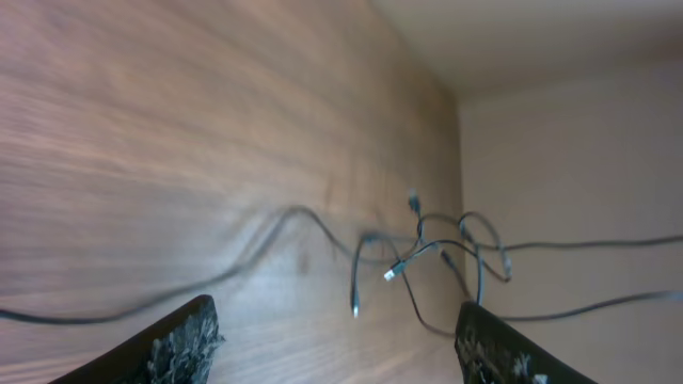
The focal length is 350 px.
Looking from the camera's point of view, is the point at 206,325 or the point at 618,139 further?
the point at 618,139

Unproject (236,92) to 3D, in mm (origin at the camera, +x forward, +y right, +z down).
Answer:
(353, -108, -103)

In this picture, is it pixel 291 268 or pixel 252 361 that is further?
pixel 291 268

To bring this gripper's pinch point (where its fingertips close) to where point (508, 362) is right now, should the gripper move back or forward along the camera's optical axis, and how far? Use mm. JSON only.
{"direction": "back", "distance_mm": 24}

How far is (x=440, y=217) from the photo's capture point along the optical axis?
820mm

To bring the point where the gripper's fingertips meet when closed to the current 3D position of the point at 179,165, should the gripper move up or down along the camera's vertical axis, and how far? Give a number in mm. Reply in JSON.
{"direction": "up", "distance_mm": 57}

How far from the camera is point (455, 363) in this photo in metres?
0.823

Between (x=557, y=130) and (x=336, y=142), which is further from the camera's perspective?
(x=557, y=130)

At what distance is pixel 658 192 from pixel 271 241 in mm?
851

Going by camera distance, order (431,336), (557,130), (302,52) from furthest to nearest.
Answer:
(557,130)
(431,336)
(302,52)

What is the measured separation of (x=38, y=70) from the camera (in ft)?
0.725

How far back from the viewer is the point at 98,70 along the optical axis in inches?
9.81

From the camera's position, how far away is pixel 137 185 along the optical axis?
0.868ft

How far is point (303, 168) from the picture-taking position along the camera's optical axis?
1.405 feet

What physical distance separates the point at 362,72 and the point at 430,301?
481 mm

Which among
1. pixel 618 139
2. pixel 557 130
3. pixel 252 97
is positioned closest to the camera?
pixel 252 97

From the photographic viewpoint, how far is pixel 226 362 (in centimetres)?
31.6

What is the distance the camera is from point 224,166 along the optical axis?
1.091ft

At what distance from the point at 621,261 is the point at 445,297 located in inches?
15.55

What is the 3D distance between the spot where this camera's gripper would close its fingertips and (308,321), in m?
0.341

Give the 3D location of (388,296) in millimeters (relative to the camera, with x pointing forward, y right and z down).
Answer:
(580, 78, 172)

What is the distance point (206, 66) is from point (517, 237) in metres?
0.849

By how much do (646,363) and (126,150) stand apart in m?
0.999

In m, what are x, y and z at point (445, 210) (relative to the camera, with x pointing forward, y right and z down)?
(0.853, 0.254, 0.043)

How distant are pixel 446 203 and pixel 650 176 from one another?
17.26 inches

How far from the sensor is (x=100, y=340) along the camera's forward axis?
23.6 centimetres

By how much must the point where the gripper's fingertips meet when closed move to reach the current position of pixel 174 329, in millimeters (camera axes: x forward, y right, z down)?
(-21, -35, -4)
